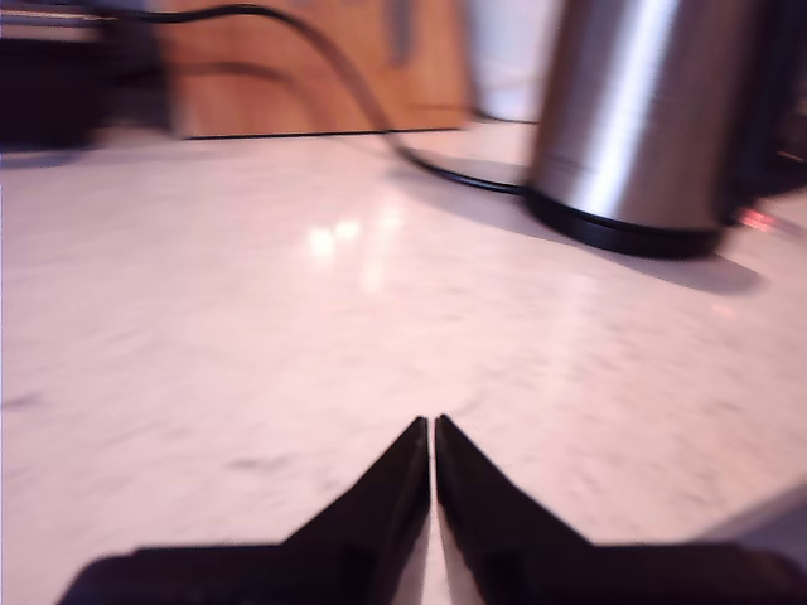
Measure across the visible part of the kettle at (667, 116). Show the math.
Actual size ≈ 13.0 cm
Opposite edges: (546, 90), (771, 139)
Apparent size = √((771 − 546)² + (139 − 90)²) = 230 px
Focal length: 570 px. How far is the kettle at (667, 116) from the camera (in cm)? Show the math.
Distance = focal length × actual size / apparent size = 570 × 13.0 / 230 = 32.2 cm
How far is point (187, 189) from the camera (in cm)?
36.9
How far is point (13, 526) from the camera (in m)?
0.154
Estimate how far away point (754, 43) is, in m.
0.299
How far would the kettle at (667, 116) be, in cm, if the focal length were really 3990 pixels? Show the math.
Distance = focal length × actual size / apparent size = 3990 × 13.0 / 230 = 225.5 cm
